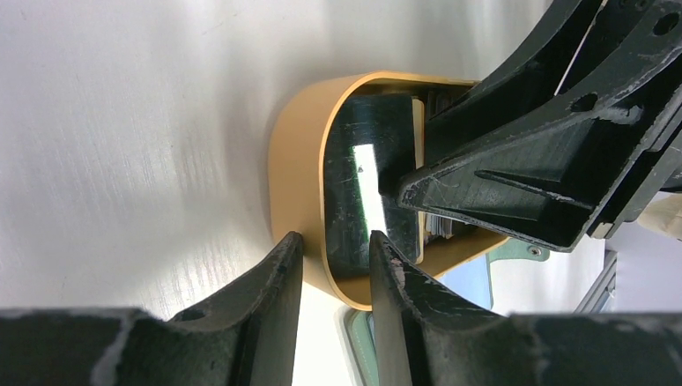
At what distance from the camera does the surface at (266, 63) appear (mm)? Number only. 163
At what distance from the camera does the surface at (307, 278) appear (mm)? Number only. 153
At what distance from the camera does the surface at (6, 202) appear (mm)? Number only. 110
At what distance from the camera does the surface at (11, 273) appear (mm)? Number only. 113
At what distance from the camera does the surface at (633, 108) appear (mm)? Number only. 136
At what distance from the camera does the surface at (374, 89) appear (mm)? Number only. 172
